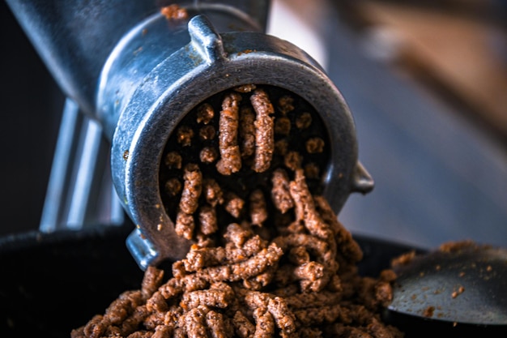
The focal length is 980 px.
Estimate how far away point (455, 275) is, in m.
0.338
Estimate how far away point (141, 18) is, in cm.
33.5
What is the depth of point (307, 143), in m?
0.328
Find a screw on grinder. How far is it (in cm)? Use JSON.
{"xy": [172, 111], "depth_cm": 29.9}
